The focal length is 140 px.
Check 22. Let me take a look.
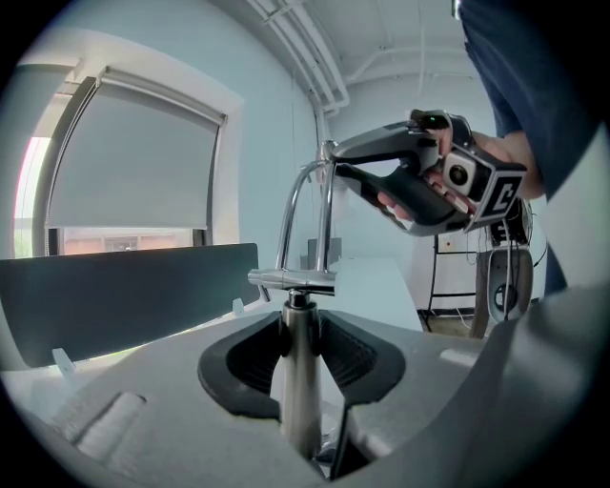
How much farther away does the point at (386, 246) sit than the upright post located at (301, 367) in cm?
Roughly 143.0 centimeters farther from the camera.
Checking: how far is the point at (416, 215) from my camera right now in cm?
Maybe 9.7 centimeters.
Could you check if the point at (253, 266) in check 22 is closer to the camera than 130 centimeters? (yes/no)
Yes.
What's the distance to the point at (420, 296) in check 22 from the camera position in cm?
Maybe 135.7 centimeters.
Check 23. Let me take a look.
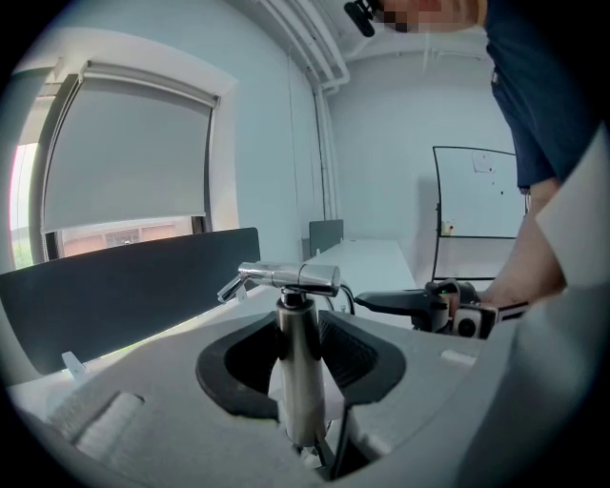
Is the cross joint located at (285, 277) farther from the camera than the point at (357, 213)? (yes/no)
No.
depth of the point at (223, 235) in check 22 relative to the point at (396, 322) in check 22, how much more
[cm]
The point at (223, 235) in check 22 is 24.9 centimeters farther back.
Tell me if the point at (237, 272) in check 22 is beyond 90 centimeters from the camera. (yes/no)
No.
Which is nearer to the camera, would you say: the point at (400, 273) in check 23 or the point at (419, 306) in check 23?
It's the point at (419, 306) in check 23.
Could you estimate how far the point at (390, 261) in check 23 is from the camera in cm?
78.9 centimeters.
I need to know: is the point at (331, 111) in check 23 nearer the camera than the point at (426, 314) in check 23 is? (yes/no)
No.
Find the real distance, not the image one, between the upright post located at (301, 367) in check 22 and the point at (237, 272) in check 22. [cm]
My estimate is 45.0 centimeters.
